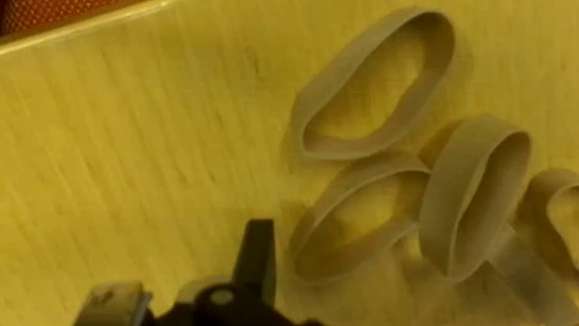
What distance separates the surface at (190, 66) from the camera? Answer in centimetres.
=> 16 cm.
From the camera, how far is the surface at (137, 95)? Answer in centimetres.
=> 16 cm.
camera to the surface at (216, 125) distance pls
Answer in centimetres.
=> 17 cm.
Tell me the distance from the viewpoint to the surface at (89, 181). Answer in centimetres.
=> 17 cm.
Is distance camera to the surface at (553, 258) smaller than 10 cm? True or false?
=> False.
